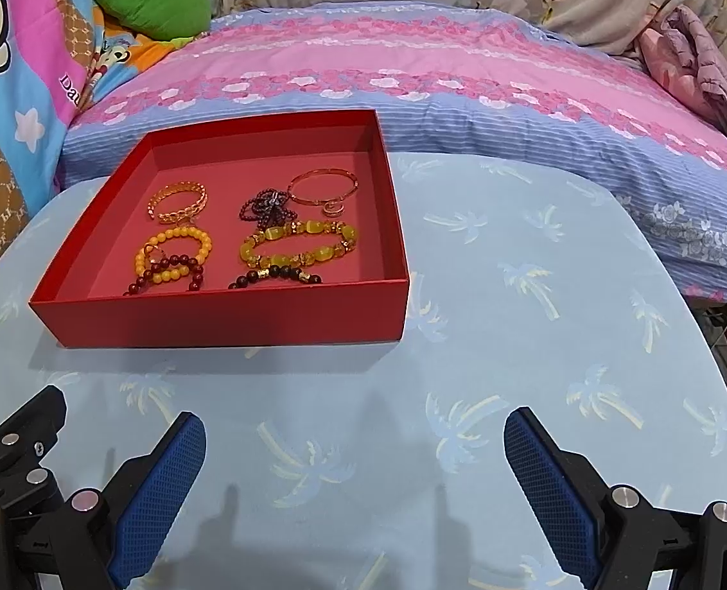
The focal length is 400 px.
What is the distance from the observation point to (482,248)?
28.8 cm

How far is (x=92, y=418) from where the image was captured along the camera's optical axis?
7.50 inches

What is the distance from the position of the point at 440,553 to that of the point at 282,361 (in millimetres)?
134

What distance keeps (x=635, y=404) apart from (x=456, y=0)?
1148 millimetres

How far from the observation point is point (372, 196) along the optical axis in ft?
1.093

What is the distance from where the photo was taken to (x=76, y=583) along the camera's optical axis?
37mm

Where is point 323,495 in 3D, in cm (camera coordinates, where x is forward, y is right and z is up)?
(17.1, -1.9, -9.5)

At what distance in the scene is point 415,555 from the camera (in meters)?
0.151

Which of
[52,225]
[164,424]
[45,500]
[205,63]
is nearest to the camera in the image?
[45,500]

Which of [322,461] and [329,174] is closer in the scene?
[322,461]

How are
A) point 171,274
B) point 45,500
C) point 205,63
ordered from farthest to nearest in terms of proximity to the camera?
point 205,63 > point 171,274 > point 45,500

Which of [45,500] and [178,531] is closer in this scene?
[45,500]

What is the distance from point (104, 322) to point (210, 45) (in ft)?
2.413

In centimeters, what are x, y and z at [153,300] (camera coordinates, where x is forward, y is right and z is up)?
(19.1, -11.1, -0.2)

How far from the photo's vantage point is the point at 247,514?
0.534ft

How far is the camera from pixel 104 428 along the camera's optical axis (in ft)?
0.614

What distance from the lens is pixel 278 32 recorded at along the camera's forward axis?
69.7 cm

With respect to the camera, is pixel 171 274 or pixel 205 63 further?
pixel 205 63

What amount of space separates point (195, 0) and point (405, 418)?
102.3 cm

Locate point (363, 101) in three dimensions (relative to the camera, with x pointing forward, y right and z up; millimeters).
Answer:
(411, 0, 217)

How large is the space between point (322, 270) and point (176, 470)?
19.9 cm

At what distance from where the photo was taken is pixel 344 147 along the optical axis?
384 mm

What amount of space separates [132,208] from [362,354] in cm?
26.7
